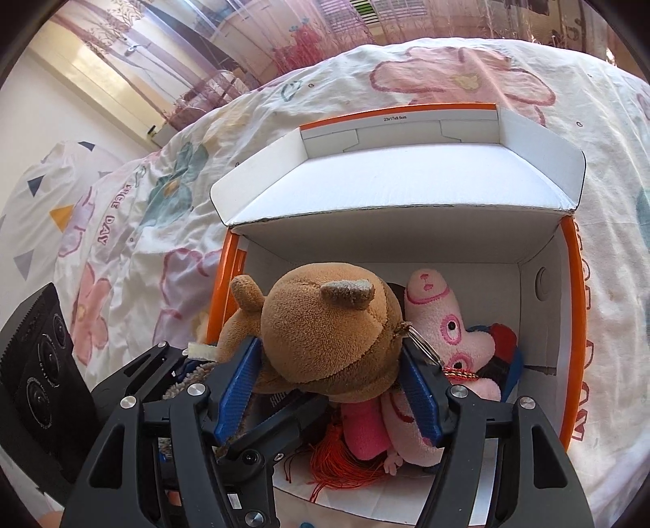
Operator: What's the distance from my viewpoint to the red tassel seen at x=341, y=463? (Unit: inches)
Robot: 4.9 inches
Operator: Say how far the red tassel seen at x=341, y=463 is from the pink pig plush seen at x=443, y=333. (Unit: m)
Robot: 0.102 meters
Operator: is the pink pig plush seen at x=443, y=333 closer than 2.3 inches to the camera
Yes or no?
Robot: no
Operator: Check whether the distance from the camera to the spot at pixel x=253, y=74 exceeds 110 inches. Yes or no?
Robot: no
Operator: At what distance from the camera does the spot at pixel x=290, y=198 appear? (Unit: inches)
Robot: 6.6 inches
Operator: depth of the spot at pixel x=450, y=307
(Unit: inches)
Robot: 4.9 inches
